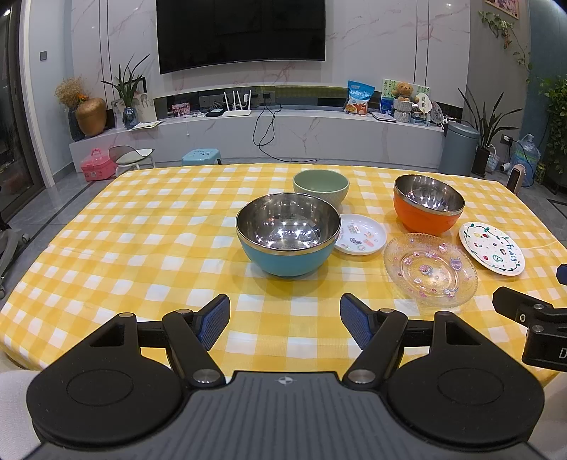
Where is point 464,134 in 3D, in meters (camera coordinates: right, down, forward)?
(1.094, -0.620, 1.253)

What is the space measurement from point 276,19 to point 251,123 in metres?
0.739

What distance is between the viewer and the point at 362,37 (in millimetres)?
1341

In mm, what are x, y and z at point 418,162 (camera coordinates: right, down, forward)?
(920, -508, 1601)

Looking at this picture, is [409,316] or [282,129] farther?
[282,129]

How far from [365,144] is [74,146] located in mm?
2358

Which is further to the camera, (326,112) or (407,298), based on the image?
(326,112)

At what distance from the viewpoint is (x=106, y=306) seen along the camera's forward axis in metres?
0.272

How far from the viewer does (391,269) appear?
314mm

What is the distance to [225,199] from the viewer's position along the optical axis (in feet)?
1.563

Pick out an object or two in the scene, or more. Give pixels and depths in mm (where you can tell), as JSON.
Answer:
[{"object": "small white plate", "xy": [360, 234], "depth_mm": 382}, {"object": "orange steel-lined bowl", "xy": [428, 203]}, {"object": "clear glass plate", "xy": [430, 268]}, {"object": "yellow checked table", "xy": [149, 247], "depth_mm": 365}, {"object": "green bowl", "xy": [320, 186]}, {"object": "painted white plate", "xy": [490, 247], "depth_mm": 344}]

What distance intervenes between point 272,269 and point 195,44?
1.805 meters

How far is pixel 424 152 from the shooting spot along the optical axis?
5.093ft

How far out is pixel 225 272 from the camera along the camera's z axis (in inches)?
12.83

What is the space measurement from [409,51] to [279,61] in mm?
920

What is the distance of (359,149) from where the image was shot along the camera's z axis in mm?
1607

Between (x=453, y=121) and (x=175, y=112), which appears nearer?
(x=453, y=121)

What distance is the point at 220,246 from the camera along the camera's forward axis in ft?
1.206
